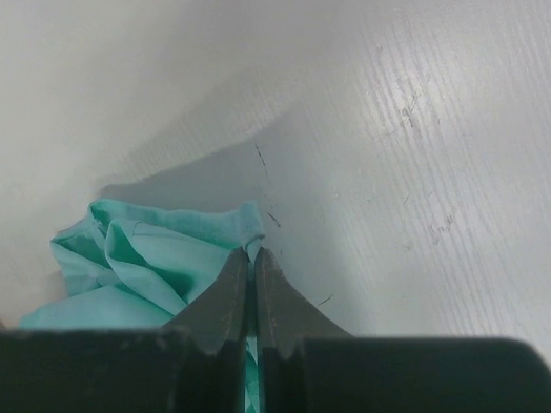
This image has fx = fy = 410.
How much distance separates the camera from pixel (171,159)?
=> Around 256 mm
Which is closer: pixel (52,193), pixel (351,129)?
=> Pixel (351,129)
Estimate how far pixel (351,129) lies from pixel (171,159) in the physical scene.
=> Around 111 mm
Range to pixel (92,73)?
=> Around 242 mm
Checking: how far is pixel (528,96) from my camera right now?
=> Around 214 mm
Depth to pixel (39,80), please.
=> Around 249 mm
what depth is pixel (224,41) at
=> Around 225 mm
